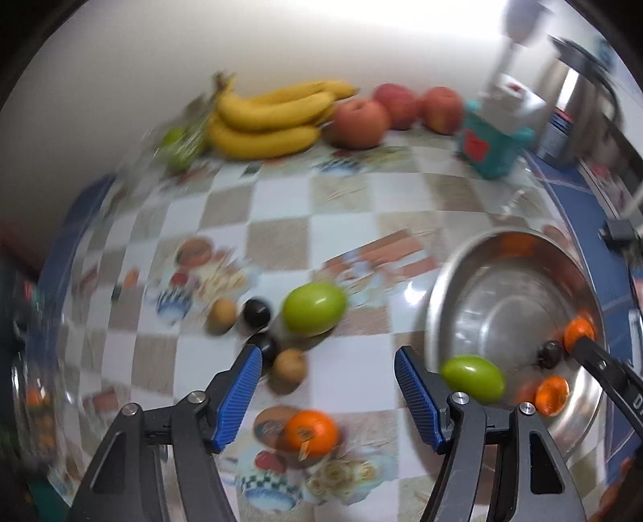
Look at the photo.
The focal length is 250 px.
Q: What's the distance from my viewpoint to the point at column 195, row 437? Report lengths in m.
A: 0.053 m.
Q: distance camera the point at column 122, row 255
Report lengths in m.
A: 0.261 m.
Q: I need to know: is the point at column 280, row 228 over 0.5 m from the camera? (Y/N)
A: N.
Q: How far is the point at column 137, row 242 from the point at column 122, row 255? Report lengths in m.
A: 0.033 m.
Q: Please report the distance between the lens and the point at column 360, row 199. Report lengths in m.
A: 0.251 m.
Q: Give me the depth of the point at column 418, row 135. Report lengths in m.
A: 0.302 m.
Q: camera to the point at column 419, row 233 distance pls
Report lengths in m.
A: 0.228 m.
